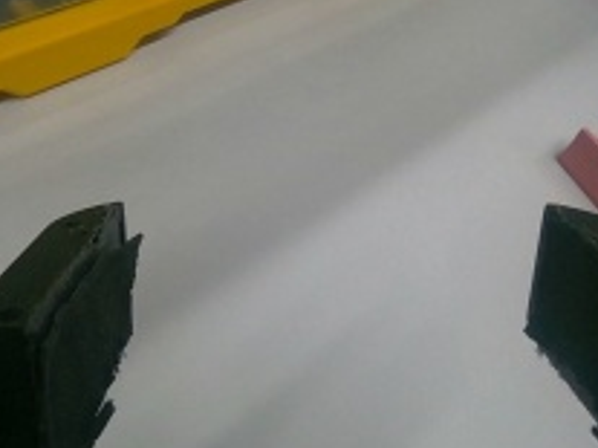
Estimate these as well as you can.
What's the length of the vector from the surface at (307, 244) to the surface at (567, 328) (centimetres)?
14.6 centimetres.
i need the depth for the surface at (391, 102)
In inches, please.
11.4 inches.
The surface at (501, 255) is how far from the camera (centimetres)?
24.9 centimetres.
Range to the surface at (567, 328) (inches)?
3.7 inches.
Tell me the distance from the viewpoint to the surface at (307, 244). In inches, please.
9.3 inches.
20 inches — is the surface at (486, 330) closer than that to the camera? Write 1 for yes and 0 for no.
1
